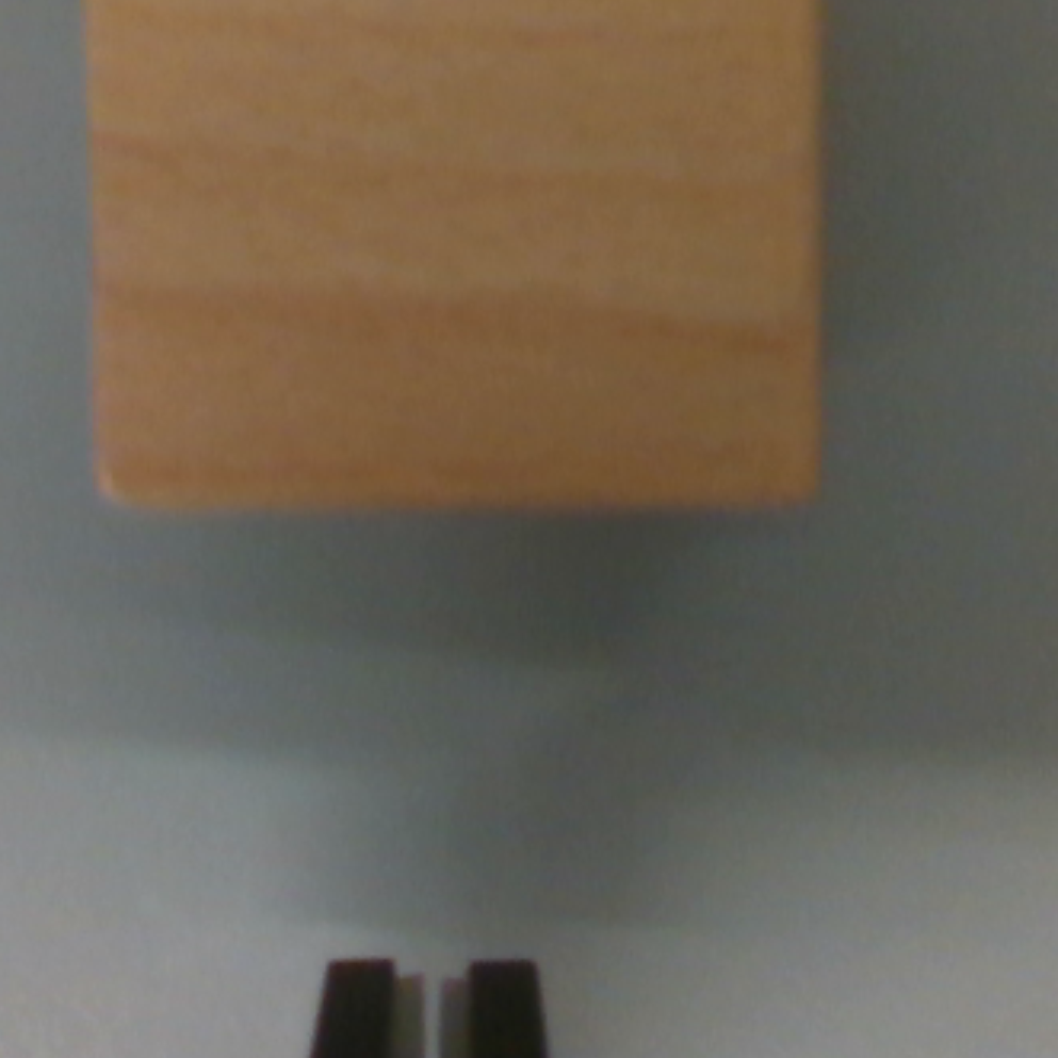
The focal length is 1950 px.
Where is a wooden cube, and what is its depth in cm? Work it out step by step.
Location: (455, 129)
Opposite edges: (91, 134), (819, 134)
Apparent span = 819 - 91 = 728 px
Actual span ≈ 4.4 cm
Distance = focal length × actual span / apparent span = 1950 × 4.4 / 728 = 11.8 cm
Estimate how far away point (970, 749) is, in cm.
16.2
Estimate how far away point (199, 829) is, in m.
0.16
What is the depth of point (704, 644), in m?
0.16
